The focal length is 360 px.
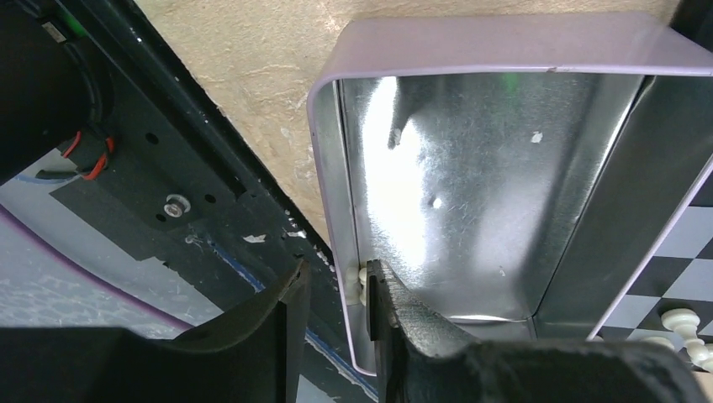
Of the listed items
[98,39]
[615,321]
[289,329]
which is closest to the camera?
[289,329]

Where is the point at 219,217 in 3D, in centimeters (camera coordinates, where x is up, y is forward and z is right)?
(-0.8, 21.0, -8.3)

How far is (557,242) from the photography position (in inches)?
7.32

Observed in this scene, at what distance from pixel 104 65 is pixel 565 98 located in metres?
0.19

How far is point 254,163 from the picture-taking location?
18.6 cm

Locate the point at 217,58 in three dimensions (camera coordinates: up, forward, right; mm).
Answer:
(61, 150, -60)

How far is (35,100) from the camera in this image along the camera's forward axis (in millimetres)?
126

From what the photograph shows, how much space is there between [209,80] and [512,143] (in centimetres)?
13.4

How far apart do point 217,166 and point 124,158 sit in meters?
0.05

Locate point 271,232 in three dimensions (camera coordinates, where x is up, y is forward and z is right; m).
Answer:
(-0.017, 0.216, -0.054)

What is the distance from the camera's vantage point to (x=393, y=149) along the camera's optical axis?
0.16 meters

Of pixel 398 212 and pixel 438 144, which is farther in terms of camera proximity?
pixel 398 212

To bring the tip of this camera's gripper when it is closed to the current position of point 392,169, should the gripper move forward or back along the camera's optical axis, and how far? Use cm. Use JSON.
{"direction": "forward", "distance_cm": 2.4}

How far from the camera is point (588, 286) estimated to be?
163 millimetres

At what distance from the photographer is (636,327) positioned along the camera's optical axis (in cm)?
20.6

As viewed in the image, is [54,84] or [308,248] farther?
[308,248]

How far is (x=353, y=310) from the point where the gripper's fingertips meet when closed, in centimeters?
4.7

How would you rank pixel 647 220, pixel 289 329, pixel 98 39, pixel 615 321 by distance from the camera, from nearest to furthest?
1. pixel 289 329
2. pixel 647 220
3. pixel 98 39
4. pixel 615 321

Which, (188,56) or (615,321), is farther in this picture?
(615,321)

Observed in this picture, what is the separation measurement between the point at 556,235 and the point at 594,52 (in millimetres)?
114

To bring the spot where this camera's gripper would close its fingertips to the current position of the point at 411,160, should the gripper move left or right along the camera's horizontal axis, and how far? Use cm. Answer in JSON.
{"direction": "right", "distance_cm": 3.1}

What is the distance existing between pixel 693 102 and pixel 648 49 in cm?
2.8

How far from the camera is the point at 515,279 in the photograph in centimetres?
21.2

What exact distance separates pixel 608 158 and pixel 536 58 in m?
0.08

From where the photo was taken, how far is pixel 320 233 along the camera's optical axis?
0.21m

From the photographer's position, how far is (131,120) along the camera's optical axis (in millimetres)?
170

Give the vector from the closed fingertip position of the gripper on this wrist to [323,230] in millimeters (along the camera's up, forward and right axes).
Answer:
(10, 65, -15)
